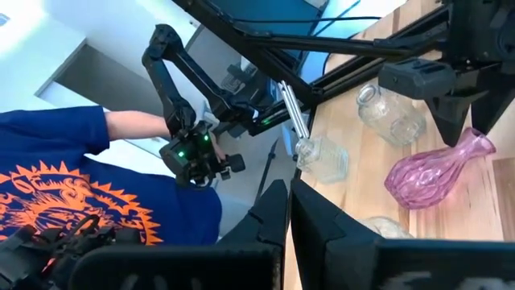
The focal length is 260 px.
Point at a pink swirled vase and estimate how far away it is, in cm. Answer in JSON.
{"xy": [424, 173], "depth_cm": 29.7}
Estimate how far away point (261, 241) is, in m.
0.059
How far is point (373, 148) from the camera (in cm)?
42.3
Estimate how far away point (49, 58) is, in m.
2.787
